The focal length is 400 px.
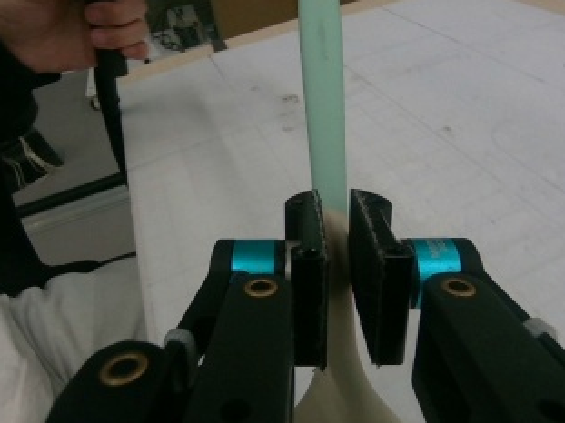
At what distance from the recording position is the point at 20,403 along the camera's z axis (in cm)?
25.4

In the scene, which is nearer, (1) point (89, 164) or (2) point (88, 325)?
(2) point (88, 325)

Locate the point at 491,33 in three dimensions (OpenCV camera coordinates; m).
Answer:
(0.236, -0.201, 0.434)

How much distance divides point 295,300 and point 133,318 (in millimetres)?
300

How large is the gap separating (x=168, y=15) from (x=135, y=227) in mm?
2156

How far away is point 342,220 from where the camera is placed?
102mm

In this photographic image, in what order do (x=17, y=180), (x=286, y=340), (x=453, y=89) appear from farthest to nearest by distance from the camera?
(x=17, y=180), (x=453, y=89), (x=286, y=340)

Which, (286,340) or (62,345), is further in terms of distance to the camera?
(62,345)

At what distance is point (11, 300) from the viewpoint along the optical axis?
346mm

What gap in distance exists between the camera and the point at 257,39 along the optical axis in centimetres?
58.5

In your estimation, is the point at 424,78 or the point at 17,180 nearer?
the point at 424,78

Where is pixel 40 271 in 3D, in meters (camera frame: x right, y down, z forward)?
(-0.244, 0.061, 0.404)

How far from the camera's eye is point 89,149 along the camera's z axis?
159.7cm

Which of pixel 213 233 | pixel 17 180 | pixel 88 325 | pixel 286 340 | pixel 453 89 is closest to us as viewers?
pixel 286 340

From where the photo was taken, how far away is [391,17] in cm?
51.9

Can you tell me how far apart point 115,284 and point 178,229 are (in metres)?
0.122

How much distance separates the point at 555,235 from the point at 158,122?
358 millimetres

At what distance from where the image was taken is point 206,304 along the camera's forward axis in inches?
2.93

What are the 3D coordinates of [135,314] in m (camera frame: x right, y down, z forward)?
(-0.126, 0.089, 0.341)

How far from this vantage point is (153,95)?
462mm

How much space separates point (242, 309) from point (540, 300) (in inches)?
7.82

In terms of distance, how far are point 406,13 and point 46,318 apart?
21.15 inches

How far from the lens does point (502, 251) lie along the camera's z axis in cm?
22.6
